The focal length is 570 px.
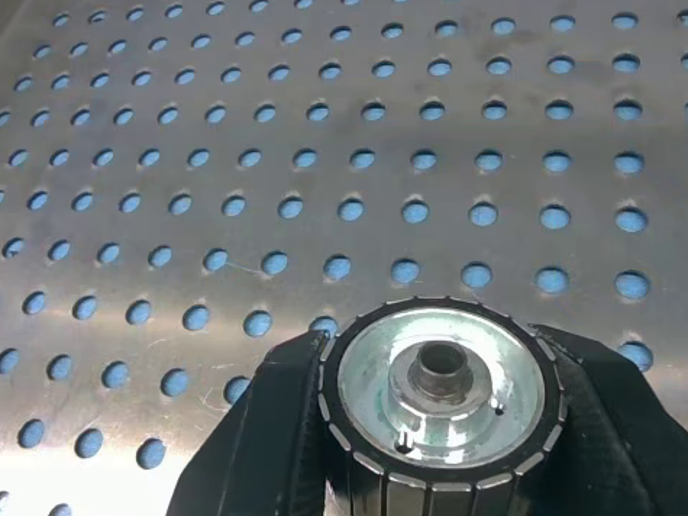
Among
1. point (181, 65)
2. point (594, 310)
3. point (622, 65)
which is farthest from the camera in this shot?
point (181, 65)

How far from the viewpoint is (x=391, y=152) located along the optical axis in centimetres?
15.1

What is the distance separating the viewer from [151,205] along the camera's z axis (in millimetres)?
159

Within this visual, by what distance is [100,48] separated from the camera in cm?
20.3

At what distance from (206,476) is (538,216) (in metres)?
0.098

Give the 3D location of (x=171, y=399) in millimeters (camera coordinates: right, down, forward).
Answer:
(-38, 31, 126)

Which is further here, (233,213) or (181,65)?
(181,65)

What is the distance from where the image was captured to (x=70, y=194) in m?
0.168

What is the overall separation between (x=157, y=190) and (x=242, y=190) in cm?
2.6

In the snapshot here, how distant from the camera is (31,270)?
6.12 inches

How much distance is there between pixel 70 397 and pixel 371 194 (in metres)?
0.086

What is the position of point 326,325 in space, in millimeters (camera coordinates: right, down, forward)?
(-4, 15, 128)

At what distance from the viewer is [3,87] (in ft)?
0.667

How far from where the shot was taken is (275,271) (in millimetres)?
139

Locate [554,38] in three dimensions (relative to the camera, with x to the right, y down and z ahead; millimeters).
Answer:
(59, -62, 161)

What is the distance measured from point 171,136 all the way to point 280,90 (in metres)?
0.035

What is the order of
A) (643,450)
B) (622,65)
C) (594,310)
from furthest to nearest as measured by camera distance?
(622,65)
(594,310)
(643,450)

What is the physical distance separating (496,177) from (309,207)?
1.86 inches

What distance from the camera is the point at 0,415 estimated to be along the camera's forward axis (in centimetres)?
13.4

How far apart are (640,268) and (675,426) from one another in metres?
0.065

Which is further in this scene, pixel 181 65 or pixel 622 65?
pixel 181 65

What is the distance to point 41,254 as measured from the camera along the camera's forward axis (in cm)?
15.8

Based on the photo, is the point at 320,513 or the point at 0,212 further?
the point at 0,212
